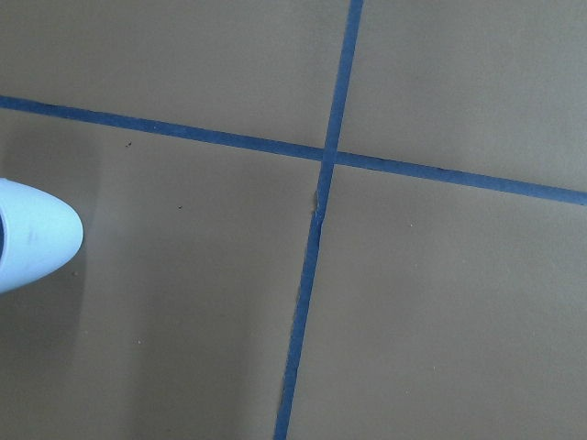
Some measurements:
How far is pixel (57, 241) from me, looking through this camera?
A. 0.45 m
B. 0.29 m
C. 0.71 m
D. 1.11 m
B.
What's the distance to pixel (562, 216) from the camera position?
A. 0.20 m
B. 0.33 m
B.
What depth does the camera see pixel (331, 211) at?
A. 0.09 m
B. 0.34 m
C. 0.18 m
B.
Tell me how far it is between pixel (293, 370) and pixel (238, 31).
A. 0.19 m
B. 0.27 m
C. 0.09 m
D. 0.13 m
B.
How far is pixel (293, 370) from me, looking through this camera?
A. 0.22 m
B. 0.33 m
B.
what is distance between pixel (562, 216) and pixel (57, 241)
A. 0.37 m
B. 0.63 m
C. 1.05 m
A.
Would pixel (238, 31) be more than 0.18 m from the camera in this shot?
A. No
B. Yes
B.
